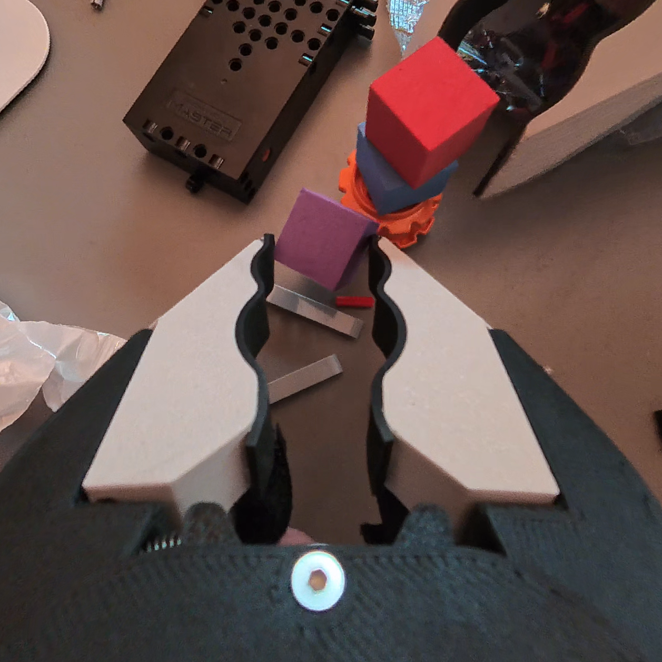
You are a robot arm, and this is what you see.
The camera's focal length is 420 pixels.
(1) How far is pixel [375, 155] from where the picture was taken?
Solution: Maybe 12.8 centimeters.
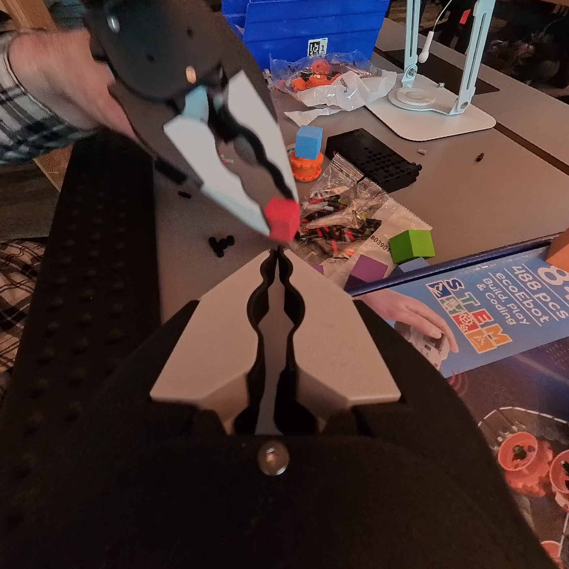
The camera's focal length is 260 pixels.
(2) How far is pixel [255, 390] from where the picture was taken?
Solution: Maybe 7.7 centimeters.
